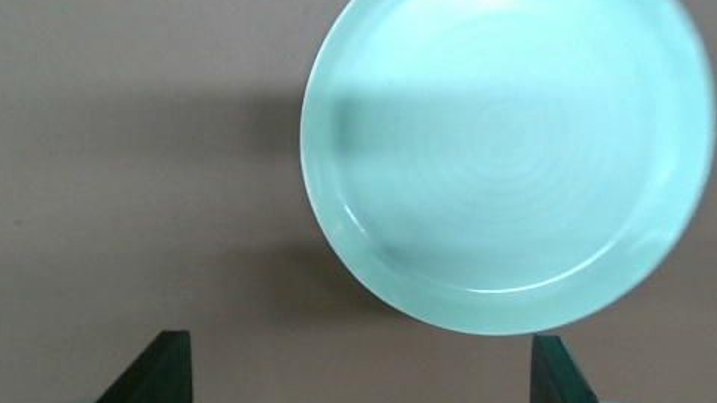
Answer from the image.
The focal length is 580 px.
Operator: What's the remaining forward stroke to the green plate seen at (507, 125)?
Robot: 11.6 centimeters from the fingertips.
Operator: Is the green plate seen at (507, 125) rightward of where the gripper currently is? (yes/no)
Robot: yes
